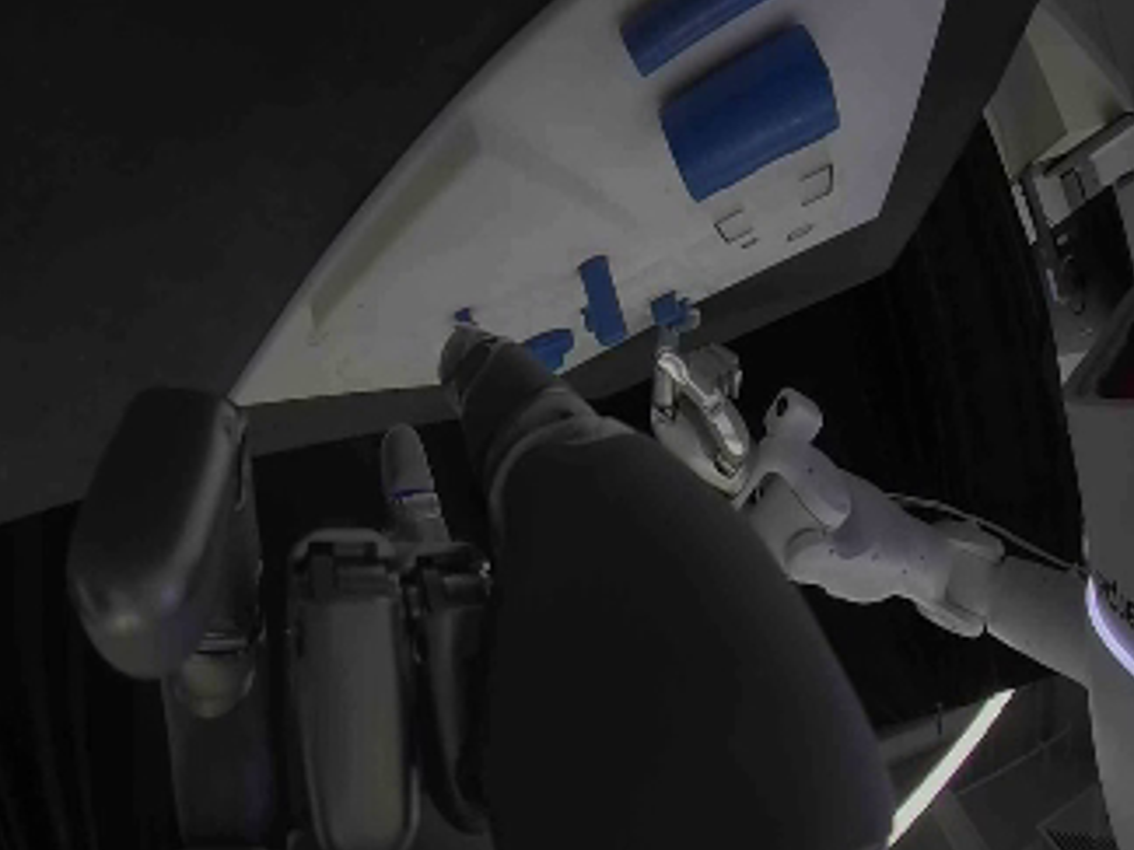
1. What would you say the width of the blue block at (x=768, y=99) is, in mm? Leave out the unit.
31
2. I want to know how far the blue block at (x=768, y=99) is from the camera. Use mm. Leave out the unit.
126
